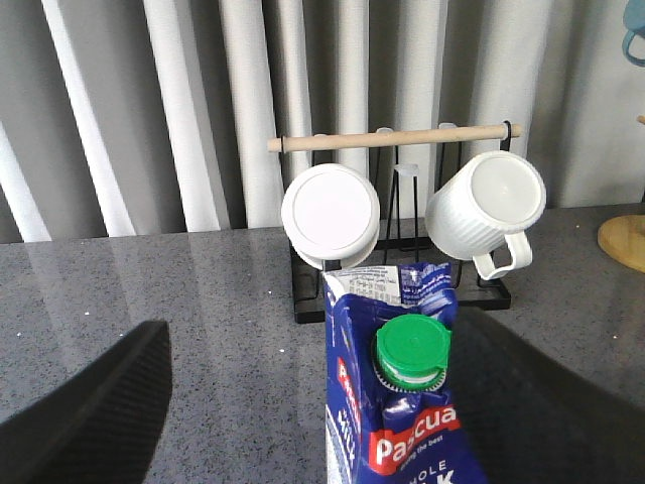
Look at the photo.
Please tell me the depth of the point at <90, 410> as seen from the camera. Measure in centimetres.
About 7.3 centimetres from the camera.
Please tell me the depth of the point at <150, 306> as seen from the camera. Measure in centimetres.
About 54.2 centimetres from the camera.
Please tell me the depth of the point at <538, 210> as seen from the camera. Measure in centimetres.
About 42.5 centimetres from the camera.
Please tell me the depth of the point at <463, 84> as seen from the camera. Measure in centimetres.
About 63.8 centimetres from the camera.
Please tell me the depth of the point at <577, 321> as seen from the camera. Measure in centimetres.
About 49.6 centimetres from the camera.
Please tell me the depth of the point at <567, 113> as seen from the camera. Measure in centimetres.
About 64.4 centimetres from the camera.
